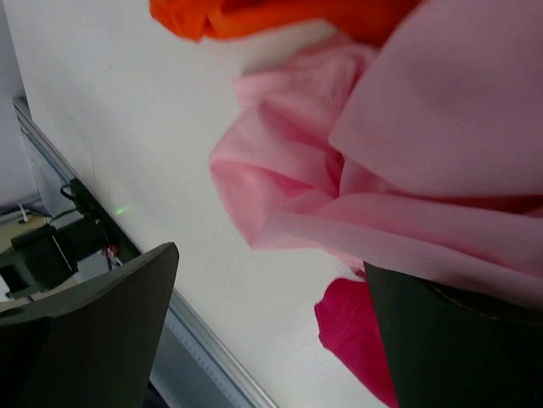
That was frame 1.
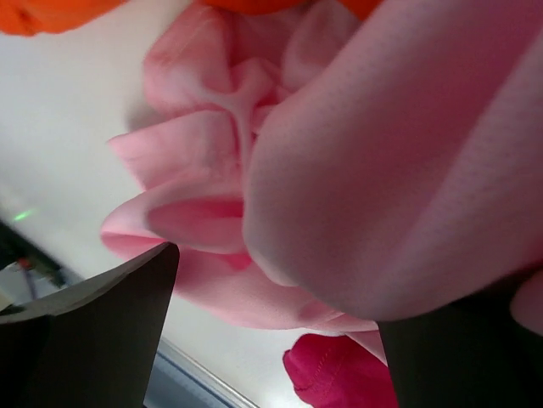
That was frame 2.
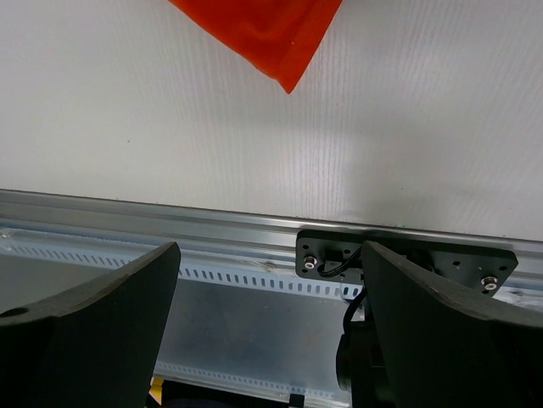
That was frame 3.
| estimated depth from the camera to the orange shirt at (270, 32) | 18.9 centimetres |
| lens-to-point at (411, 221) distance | 29.3 centimetres |
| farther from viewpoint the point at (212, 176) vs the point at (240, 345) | the point at (240, 345) |
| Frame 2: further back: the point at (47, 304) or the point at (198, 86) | the point at (198, 86) |
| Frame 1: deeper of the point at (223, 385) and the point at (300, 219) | the point at (223, 385) |
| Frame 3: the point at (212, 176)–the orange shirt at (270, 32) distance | 14.0 centimetres |
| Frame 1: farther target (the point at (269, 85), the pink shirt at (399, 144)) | the point at (269, 85) |
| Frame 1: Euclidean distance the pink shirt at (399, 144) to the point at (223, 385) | 54.1 centimetres |
